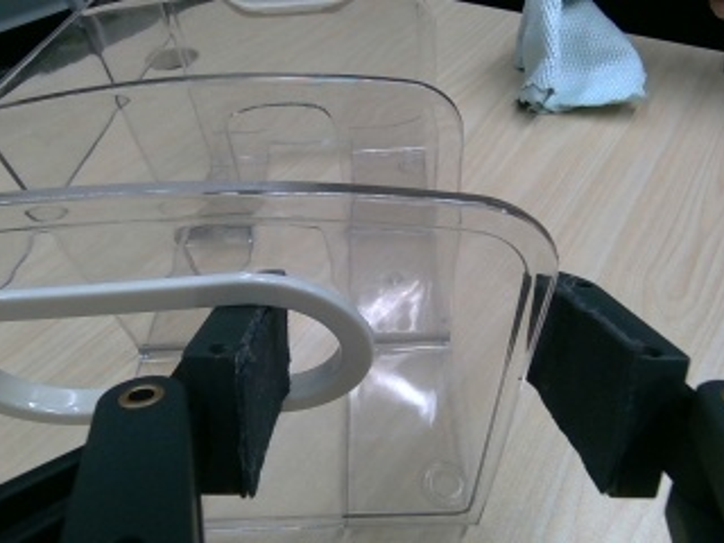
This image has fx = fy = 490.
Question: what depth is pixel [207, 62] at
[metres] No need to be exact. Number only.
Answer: 0.27

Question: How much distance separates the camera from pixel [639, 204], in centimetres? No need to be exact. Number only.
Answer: 29

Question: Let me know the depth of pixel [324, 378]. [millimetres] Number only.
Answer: 90

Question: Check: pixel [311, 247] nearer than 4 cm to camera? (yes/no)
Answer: No

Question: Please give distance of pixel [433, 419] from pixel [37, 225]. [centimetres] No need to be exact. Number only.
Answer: 8

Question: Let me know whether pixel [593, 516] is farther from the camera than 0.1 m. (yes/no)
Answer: Yes

